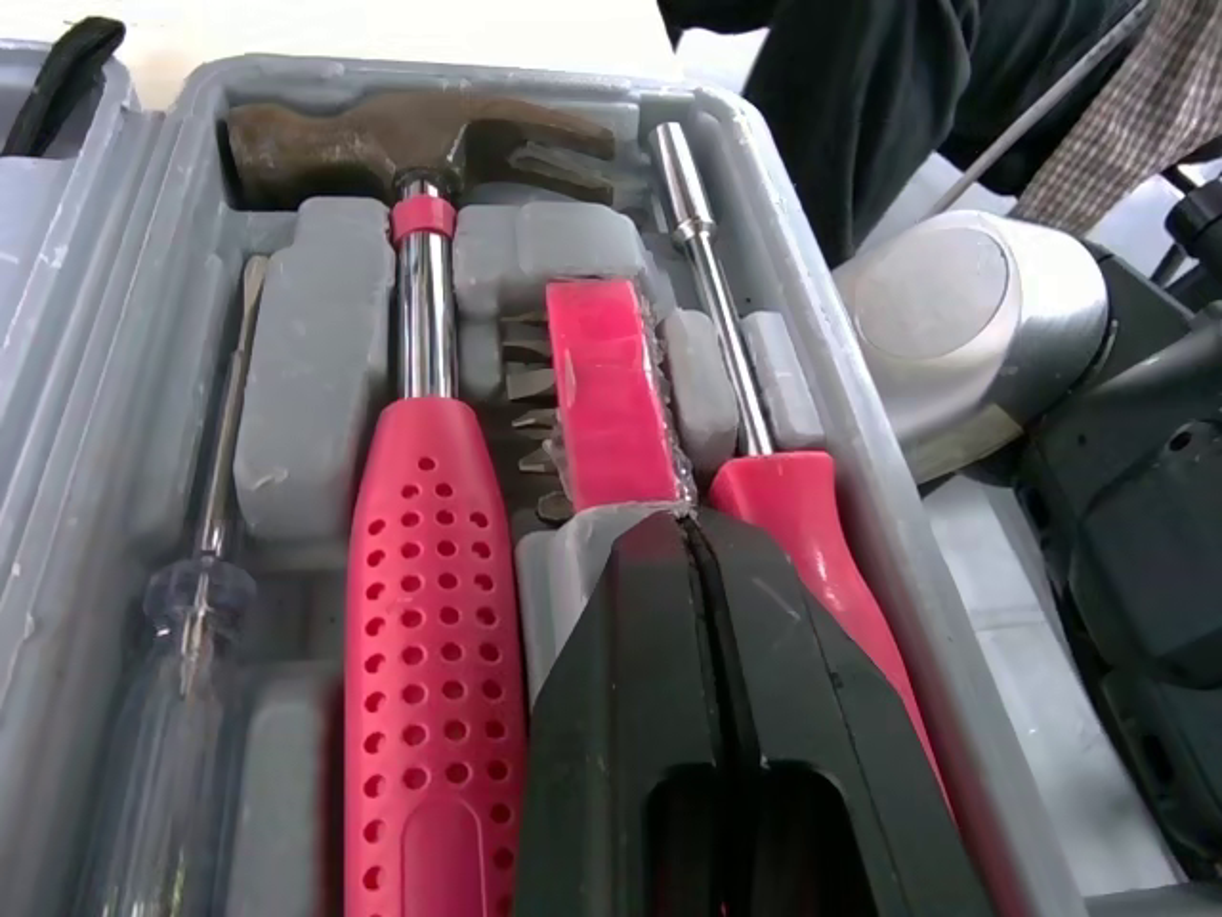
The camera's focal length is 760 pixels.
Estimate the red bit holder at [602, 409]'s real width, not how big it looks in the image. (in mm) 16
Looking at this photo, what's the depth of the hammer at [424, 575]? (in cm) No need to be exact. 9
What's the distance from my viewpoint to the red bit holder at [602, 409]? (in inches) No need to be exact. 5
